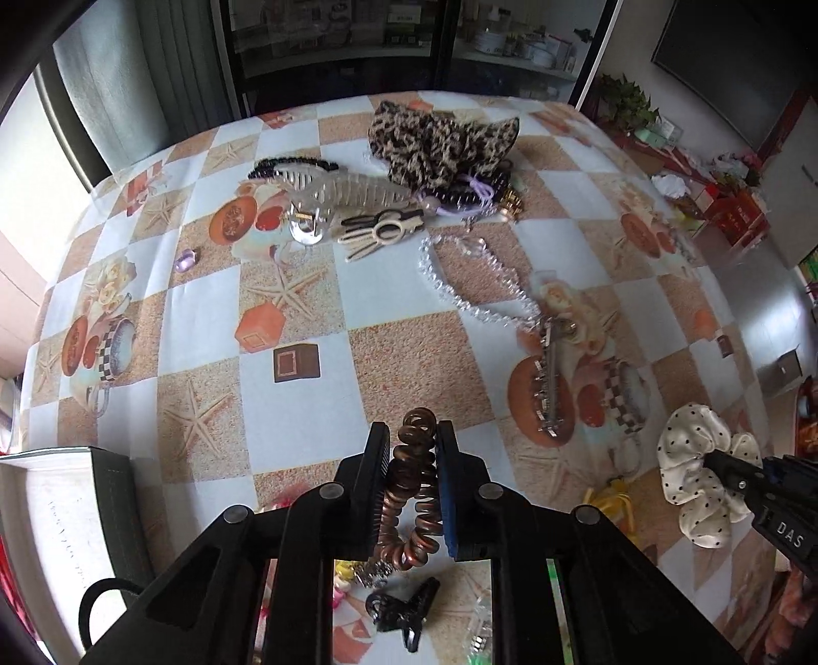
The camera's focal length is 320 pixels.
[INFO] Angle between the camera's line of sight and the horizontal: 64 deg
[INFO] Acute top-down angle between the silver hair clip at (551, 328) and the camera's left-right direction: 70 deg
